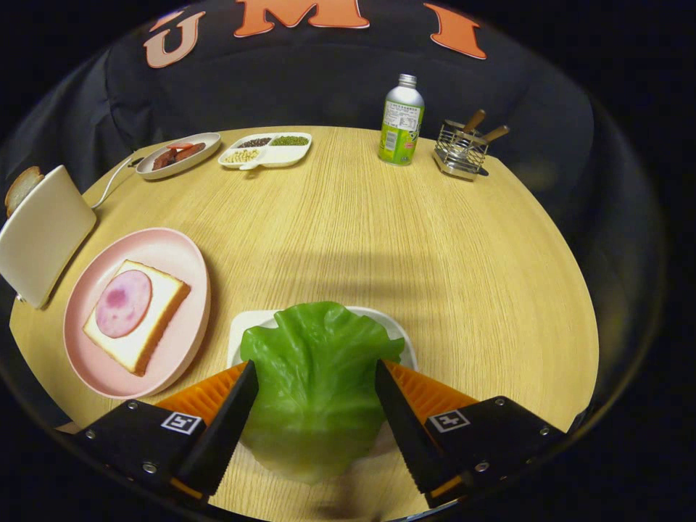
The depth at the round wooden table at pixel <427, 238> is 261 mm.
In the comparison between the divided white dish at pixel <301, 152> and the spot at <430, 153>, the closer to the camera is the divided white dish at pixel <301, 152>.
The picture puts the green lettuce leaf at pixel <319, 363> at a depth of 129 mm.
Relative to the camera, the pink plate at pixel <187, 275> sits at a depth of 191 mm.
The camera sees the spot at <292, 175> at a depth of 329 mm.
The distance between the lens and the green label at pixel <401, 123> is 292 mm.
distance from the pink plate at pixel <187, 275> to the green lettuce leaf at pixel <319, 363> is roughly 161 mm
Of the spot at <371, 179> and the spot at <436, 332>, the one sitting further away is the spot at <371, 179>.
